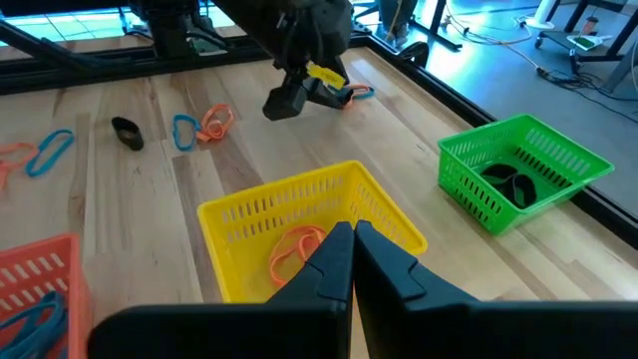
Q1. Do you think the point at 357,105 or the point at 147,151 is closer to the camera?
A1. point at 147,151

Q2. What's the range from the camera to the point at 525,165? In inches, please. Digits only.
A2. 15.9

Q3. How much is the distance from the point at 133,232 to the point at 147,151? In inches, please. Digits only.
A3. 4.9

Q4. Looking at this photo, what's the depth of the point at 297,34? In inches, please. Digits only.
A4. 13.9

Q5. For this image, determine the depth of the point at 551,57. In inches, please. Digits only.
A5. 111.0

Q6. Checking: how far is the point at 302,224 from my camera right now? In inches, please. Digits only.
A6. 12.4

Q7. Estimate the distance from the camera to the point at 133,232. In inches, please. Digits only.
A7. 11.9

Q8. Give the 3D distance separating the point at 302,224 and the point at 297,34. In inches, please. Digits only.
A8. 8.1

